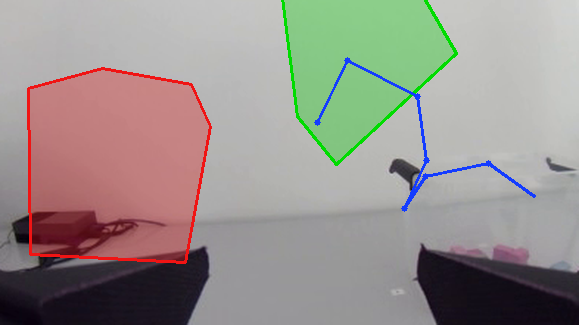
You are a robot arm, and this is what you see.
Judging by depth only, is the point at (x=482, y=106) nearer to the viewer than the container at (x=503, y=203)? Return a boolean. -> False
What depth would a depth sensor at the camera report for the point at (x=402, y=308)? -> 386 mm.
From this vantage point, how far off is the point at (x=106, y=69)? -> 750 mm.
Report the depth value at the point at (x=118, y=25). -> 733 mm.
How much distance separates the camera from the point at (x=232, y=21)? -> 736 mm.
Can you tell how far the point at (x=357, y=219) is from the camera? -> 750 mm.
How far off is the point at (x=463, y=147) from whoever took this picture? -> 783 mm.
